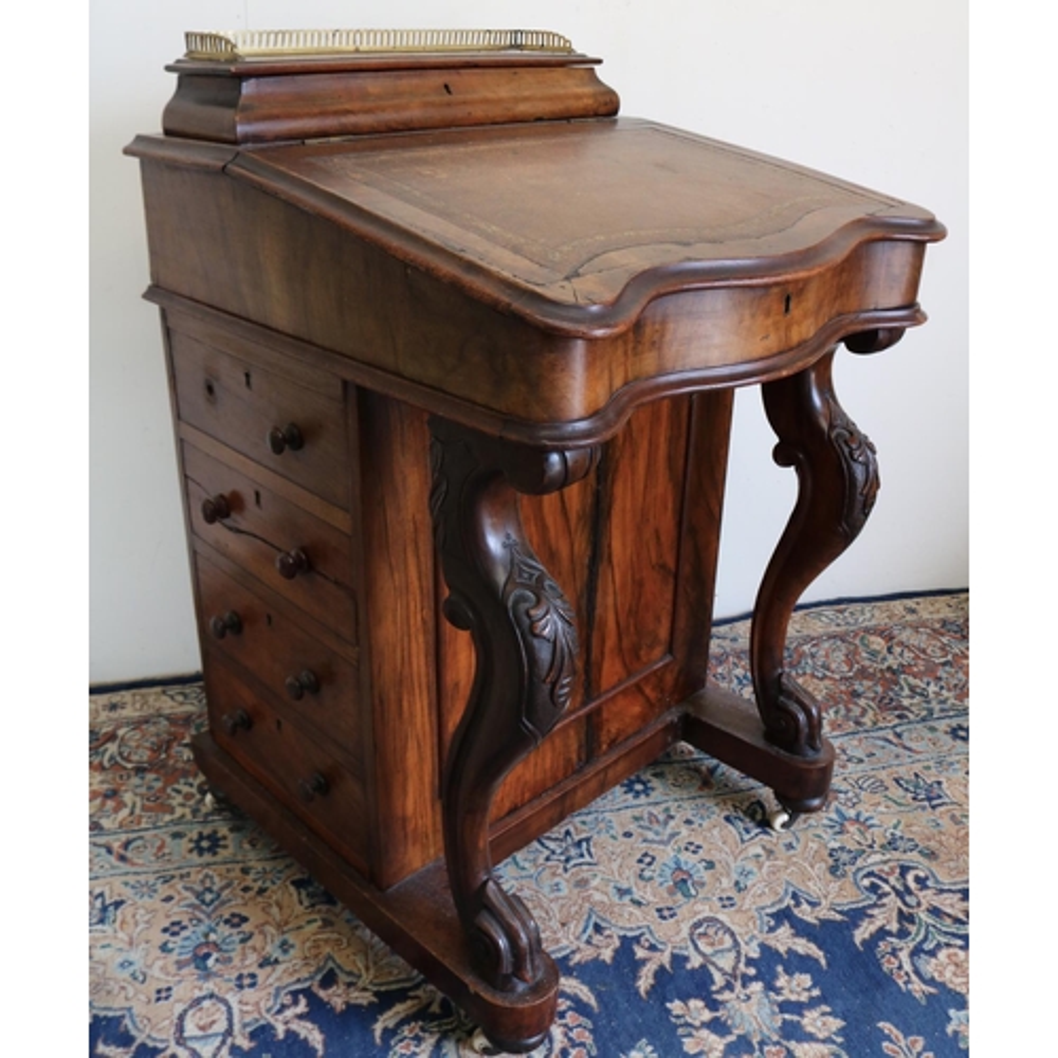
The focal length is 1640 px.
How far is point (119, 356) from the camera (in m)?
2.04
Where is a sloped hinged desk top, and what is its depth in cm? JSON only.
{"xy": [551, 252], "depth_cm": 133.3}
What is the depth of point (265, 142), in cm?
151.2
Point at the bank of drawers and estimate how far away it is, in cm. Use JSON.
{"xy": [276, 576], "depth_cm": 170.4}
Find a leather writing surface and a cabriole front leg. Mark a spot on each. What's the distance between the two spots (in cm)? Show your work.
Leather writing surface: at (587, 202), depth ~ 145.4 cm
Cabriole front leg: at (502, 678), depth ~ 145.1 cm
Gap in the image plane ~ 42.8 cm
Depth gap = 145.4 - 145.1 = 0.3 cm
Straight-line distance = sqrt(gap in the image plane**2 + depth gap**2) = sqrt(42.8**2 + 0.3**2) = 42.8 cm
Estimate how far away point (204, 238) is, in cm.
158.1
